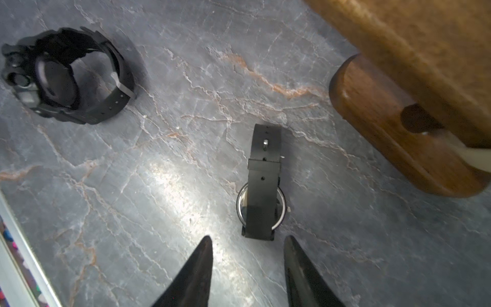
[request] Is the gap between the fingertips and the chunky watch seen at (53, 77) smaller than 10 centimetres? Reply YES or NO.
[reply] NO
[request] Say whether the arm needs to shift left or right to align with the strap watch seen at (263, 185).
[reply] right
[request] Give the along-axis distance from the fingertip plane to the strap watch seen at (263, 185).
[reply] roughly 0.032 metres
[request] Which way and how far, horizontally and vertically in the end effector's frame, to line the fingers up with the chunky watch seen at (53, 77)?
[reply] 0.155 metres to the left, then 0.075 metres up
